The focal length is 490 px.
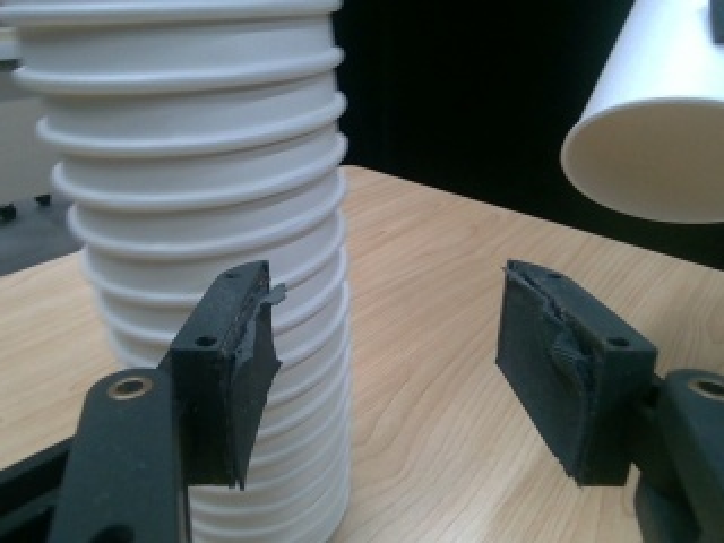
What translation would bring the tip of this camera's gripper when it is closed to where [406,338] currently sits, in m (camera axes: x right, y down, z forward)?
(0.027, 0.039, 0.231)

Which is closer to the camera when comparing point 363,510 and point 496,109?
point 363,510

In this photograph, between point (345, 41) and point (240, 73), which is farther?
point (345, 41)

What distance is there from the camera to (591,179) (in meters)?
0.24

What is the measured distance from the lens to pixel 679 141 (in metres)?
0.21

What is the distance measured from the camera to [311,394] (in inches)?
6.71

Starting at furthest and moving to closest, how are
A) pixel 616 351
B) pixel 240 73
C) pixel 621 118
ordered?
pixel 621 118, pixel 240 73, pixel 616 351

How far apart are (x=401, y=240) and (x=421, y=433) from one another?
0.23 metres

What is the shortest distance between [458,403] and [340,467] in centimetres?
10.7

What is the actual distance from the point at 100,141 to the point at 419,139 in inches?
56.00

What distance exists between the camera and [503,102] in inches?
48.09

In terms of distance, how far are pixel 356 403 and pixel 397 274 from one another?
6.07 inches

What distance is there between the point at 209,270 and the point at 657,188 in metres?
0.21

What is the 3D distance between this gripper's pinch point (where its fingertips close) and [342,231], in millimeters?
57

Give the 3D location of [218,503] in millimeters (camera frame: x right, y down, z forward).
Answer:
(-54, 87, 181)

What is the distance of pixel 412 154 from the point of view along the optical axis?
1.51 m

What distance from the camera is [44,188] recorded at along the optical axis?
4.288 feet

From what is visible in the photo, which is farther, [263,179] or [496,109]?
[496,109]

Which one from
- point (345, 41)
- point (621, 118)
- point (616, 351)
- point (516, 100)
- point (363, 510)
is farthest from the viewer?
point (345, 41)

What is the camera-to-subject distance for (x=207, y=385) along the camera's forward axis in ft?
0.23

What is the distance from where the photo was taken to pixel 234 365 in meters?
0.07

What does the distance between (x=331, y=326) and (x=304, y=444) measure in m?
0.05

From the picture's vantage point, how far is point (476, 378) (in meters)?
0.31

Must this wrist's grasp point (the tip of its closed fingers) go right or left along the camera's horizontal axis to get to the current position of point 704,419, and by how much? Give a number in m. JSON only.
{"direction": "right", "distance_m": 0.038}

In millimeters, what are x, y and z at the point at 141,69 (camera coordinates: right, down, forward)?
(-48, -44, 104)

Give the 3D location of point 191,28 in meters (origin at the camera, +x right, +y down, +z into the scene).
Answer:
(-0.037, -0.052, 0.103)

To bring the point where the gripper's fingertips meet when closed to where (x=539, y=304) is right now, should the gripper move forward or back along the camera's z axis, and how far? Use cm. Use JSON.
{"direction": "back", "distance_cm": 2.3}
